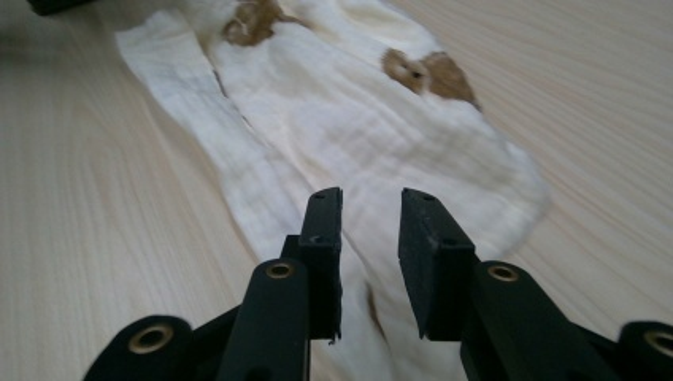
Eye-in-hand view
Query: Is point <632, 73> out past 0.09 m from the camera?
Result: yes
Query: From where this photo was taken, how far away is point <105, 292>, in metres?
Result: Depth: 0.157 m.
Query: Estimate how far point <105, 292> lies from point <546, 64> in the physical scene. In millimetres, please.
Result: Roughly 286 mm in a straight line.
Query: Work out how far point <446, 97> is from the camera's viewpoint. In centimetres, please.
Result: Point <446, 97> sits about 17.5 cm away.
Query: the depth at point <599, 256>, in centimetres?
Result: It's roughly 15.3 cm from the lens.
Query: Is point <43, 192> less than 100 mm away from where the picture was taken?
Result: no
